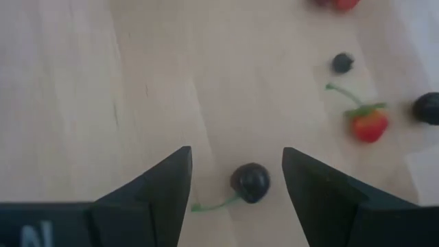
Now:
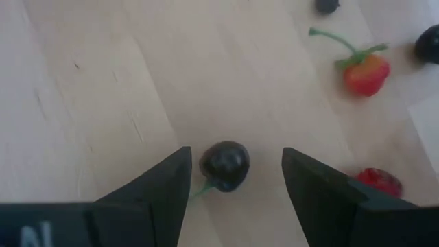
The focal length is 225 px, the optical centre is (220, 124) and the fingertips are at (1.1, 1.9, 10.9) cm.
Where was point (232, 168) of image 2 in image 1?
[256, 184]
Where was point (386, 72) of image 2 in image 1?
[385, 125]
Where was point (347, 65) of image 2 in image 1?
[354, 116]
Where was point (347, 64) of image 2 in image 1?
[354, 115]
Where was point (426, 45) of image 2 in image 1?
[420, 108]
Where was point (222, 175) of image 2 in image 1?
[248, 190]
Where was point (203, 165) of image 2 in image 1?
[234, 181]
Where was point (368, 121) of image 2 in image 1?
[369, 163]
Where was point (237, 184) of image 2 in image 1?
[260, 197]
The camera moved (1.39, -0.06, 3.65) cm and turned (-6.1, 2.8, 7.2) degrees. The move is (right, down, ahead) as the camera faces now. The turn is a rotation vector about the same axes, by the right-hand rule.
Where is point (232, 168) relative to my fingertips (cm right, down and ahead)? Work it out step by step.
Match in image 1: (256, 184)
Lens distortion: small
With the camera's turn undone = (256, 184) rotated by (6.1, -2.8, -7.2) degrees = (250, 155)
Disparity in x = 250 - 232 = 18 px
Pixels from centre = 250 - 220 = 30 px
Depth = (focal length * move right - pixels from centre * move ahead) / disparity = (225 * 1.39 - 30 * 3.65) / 18 = (312.75 - 109.5) / 18 = 203.25 / 18 = 11.3 cm
Right of the camera = (x - centre x) * depth / focal length = (232 - 220) * 11.3 / 225 = 0.6 cm
Down from the camera = (y - centre y) * depth / focal length = (168 - 124) * 11.3 / 225 = 2.2 cm
From the fingertips = (right, down, depth) - fingertips = (0.6, 2.2, 11.3) - (1.1, 1.9, 10.9) = (-0.5, 0.3, 0.4) cm
Between the fingers? yes
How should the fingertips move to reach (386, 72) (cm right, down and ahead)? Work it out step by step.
Match in image 1: (385, 125)
Lens distortion: small
With the camera's turn undone = (385, 125) rotated by (6.1, -2.8, -7.2) degrees = (368, 82)
Disparity in x = 368 - 386 = -18 px
Pixels from centre = 368 - 220 = 148 px
Depth = (focal length * move right - pixels from centre * move ahead) / disparity = (225 * 1.39 - 148 * 3.65) / (-18) = (312.75 - 540.2) / (-18) = -227.45 / (-18) = 12.6 cm
Right of the camera ≈ 9.5 cm
Down from the camera ≈ -2.9 cm
From the fingertips = (right, down, depth) - fingertips = (9.5, -2.9, 12.6) - (1.1, 1.9, 10.9) = (8.4, -4.8, 1.7) cm
Between the fingers? no
